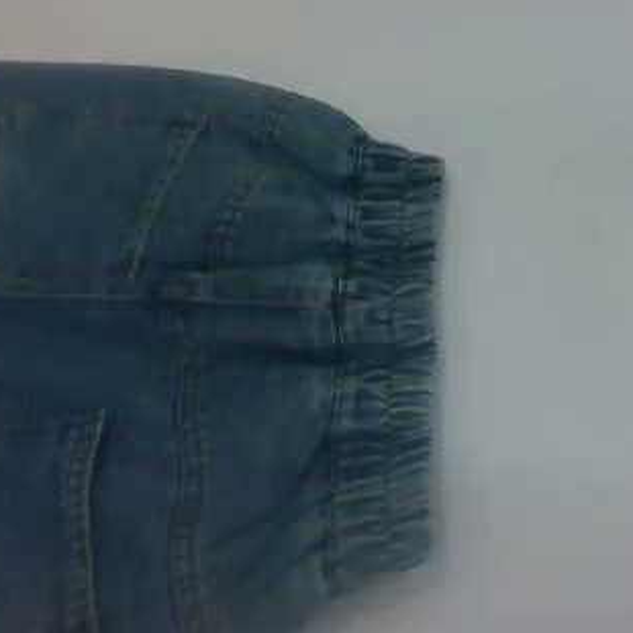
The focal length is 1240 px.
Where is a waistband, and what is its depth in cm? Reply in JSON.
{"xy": [378, 511], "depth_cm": 46.7}
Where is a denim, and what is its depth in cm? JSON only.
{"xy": [137, 329], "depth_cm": 53.9}
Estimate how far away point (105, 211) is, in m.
0.58
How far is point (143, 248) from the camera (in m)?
0.56
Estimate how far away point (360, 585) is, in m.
0.45
